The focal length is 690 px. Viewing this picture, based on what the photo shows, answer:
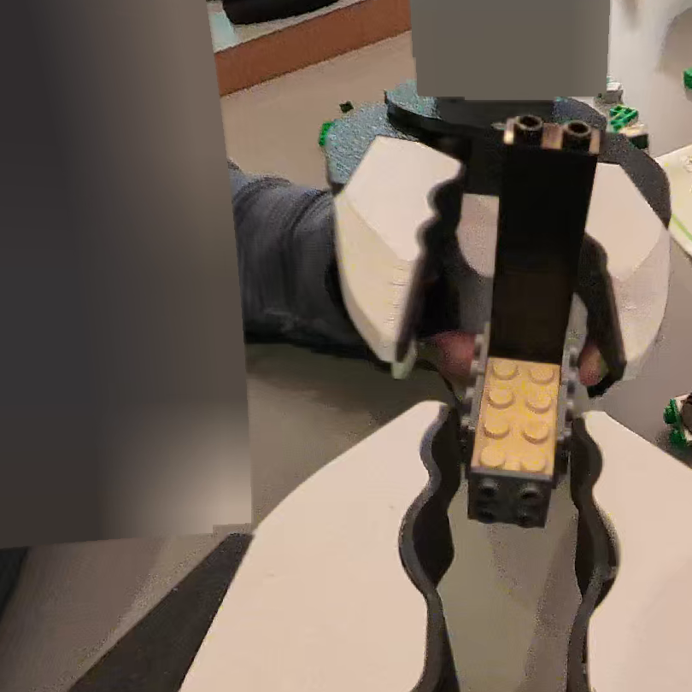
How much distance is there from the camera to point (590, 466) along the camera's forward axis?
0.333 feet

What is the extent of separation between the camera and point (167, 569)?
29.0 cm

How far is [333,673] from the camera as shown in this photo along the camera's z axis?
0.233 ft

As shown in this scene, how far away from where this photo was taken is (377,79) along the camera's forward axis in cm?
56.8

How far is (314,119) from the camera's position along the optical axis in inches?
21.88

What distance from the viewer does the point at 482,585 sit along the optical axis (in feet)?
0.733

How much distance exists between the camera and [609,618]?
71 millimetres

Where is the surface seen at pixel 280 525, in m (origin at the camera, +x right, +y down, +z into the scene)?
(-0.009, 0.026, 0.097)

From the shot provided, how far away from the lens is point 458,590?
0.227 meters

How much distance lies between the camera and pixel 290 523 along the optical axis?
97mm
